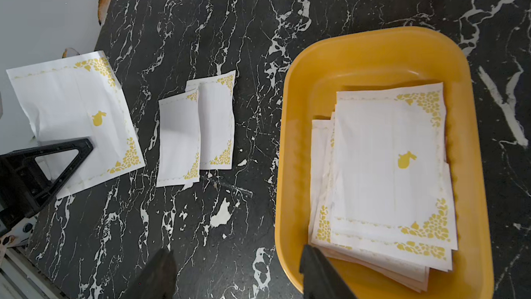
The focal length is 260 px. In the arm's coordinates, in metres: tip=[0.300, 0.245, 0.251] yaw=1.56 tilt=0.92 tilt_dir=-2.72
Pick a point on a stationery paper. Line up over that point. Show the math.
Stationery paper: pixel (68, 91)
Spot straight below the gripper: (337, 229)
Error right in the picture ≈ -0.247 m
Error up in the picture ≈ 0.134 m
Picture right, in the arm's axes = (cos(yaw), sin(yaw)) = (cos(1.56), sin(1.56)) = (0.011, 1.000)
Picture up, in the arm's axes = (-sin(yaw), cos(yaw)) = (-1.000, 0.011)
Move = error right × picture right + error up × picture up = -0.247 × (0.011, 1.000) + 0.134 × (-1.000, 0.011) = (-0.137, -0.246) m
New position = tip + move = (0.300, 0.245) + (-0.137, -0.246) = (0.163, -0.001) m
Distance to move = √((-0.137)² + (-0.246)²) = 0.282 m
Already lined up (within 0.02 m)? 0.282 ≥ 0.02, so no
